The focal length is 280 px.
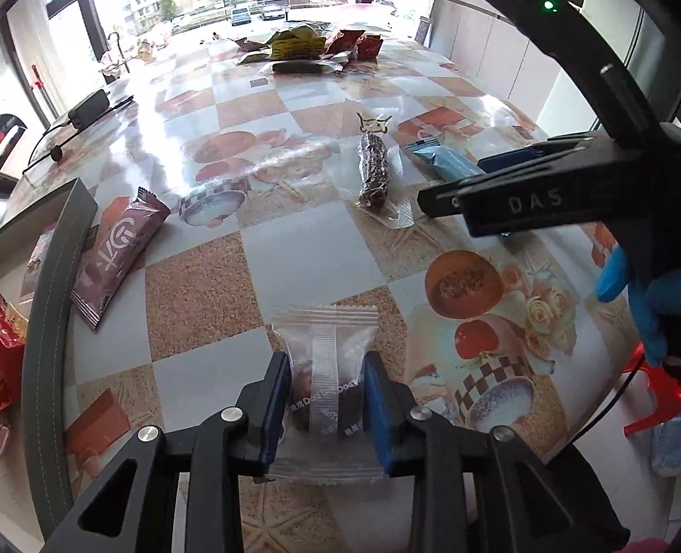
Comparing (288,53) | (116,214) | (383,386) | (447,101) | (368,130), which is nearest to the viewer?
(383,386)

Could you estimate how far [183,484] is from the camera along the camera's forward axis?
0.088m

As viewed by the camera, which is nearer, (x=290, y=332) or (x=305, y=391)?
(x=305, y=391)

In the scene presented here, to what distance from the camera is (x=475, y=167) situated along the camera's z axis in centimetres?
17.2

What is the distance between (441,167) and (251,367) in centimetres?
17.2

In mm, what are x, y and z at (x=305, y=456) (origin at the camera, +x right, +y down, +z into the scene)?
(-13, 73, 97)

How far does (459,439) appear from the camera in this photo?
2.60 inches

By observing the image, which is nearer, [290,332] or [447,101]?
[290,332]

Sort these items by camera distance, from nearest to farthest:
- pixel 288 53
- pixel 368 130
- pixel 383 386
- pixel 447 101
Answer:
pixel 383 386 < pixel 368 130 < pixel 447 101 < pixel 288 53

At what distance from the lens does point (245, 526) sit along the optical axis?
0.081 meters

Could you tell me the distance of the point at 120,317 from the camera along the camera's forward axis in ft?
0.416

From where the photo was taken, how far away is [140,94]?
28.0 centimetres

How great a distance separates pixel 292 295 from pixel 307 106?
0.192 m

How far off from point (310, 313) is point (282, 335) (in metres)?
0.017

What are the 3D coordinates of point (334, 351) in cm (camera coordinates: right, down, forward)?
(-0.2, 3.1, 11.5)

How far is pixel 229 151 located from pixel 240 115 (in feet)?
0.197

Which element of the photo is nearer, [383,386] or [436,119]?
[383,386]

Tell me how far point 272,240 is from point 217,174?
0.254ft

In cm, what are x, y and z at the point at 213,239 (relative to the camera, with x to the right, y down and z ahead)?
(-7.4, -2.2, 15.4)

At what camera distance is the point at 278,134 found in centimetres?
20.5

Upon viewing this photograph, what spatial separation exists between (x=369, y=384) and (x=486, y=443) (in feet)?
0.155

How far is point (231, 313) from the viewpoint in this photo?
0.133 meters

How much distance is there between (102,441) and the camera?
0.092 meters
